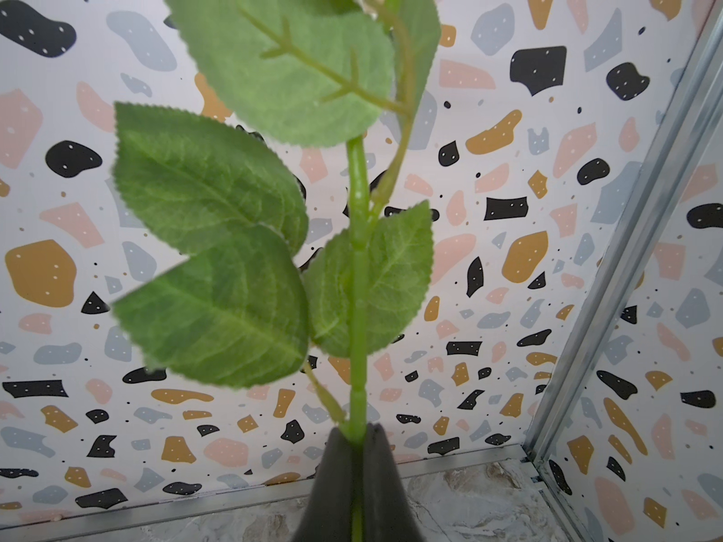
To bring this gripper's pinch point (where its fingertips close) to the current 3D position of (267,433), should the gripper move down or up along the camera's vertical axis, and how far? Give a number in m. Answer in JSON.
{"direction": "down", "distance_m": 0.160}

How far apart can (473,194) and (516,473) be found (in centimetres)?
42.3

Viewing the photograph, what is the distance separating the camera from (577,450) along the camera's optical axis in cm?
47.4

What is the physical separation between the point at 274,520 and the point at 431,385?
0.884 ft

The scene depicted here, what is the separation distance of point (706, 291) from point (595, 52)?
0.26 meters

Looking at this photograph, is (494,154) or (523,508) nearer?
(494,154)

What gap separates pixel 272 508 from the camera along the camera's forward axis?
1.369 ft

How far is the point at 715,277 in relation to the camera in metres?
0.32

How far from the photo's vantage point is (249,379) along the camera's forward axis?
0.245ft

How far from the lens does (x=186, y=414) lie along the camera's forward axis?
0.38 m

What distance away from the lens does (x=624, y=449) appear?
407mm

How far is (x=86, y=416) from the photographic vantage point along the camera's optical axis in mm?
353

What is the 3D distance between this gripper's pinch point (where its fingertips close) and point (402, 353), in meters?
0.32

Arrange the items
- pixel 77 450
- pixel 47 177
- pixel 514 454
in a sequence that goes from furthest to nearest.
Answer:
pixel 514 454, pixel 77 450, pixel 47 177

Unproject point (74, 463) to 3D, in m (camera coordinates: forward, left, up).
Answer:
(0.378, 0.360, -0.225)

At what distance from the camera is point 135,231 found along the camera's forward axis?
27.8 centimetres

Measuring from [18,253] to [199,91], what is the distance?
0.699 ft

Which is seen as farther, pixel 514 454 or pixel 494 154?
pixel 514 454

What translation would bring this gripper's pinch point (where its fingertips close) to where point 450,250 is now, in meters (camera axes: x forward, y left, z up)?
(0.256, -0.103, 0.072)

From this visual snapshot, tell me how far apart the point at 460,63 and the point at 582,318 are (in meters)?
0.35

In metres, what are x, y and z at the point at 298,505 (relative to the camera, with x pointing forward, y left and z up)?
(0.423, 0.088, -0.303)

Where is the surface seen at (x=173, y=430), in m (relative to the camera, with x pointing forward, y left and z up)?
(0.387, 0.240, -0.190)

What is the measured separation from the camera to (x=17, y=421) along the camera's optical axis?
13.25 inches

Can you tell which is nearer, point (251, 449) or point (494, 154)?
point (494, 154)

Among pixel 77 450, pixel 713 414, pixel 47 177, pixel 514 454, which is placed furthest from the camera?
pixel 514 454

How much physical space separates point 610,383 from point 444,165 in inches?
14.71

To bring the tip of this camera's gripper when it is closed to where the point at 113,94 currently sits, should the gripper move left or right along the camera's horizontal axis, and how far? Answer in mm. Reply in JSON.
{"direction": "left", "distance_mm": 192}
